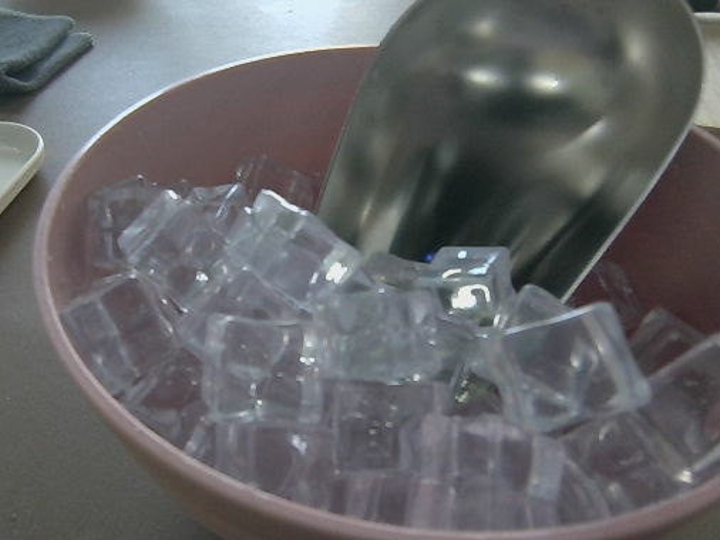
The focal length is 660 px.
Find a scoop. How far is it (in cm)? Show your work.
Position in the image: (521, 110)
Edges: (380, 47), (653, 183)
Size in the image = sqrt((653 - 380)**2 + (183 - 47)**2) = 305 px
True size ~ 9.7 cm
Distance = focal length * true size / size in the image = 660 * 9.7 / 305 = 21.0 cm
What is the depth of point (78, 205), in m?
0.20
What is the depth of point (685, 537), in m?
0.21
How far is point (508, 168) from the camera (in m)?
0.20
